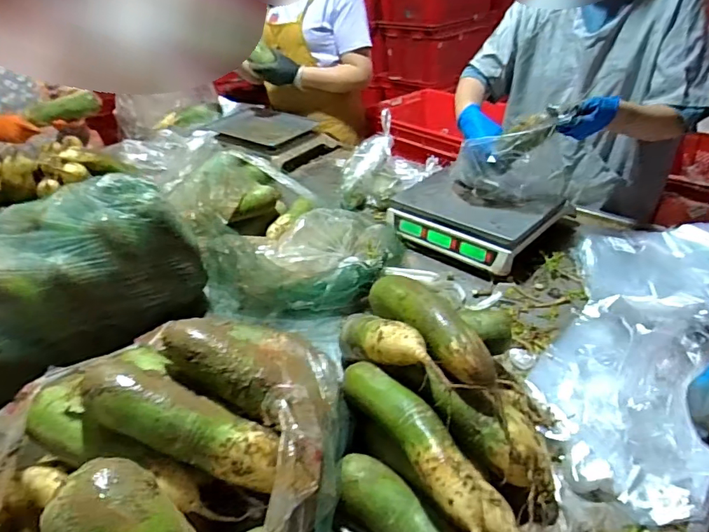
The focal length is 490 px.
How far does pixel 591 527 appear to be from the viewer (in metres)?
0.55

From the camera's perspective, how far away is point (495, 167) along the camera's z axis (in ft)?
3.47

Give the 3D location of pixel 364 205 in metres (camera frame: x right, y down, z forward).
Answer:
(0.027, -0.167, 1.353)

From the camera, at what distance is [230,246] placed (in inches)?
41.28

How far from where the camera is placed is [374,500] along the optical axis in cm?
54.8

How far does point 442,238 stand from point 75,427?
784mm

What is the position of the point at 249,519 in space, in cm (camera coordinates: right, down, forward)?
(-11.9, 28.8, 55.0)

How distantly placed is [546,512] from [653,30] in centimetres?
105.5

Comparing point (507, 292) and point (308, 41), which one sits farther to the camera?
point (308, 41)

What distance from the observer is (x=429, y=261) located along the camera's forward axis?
3.683 ft

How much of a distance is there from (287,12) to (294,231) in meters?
1.13

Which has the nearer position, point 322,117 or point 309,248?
point 309,248

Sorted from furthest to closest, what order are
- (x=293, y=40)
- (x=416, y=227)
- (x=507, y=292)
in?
(x=293, y=40) → (x=416, y=227) → (x=507, y=292)

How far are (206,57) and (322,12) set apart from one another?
0.62 meters

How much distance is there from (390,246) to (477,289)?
7.89 inches

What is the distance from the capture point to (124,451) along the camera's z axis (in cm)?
53.7

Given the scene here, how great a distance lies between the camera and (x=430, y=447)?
21.08 inches

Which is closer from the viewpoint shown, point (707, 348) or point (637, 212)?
point (707, 348)

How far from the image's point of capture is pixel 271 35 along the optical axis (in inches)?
68.68

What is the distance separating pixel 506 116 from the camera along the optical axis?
4.375 ft

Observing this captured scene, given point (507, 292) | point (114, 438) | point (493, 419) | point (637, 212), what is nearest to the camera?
point (114, 438)

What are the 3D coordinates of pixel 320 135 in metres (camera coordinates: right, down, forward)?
(-0.118, -0.452, 1.690)

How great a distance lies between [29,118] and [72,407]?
1.45 metres
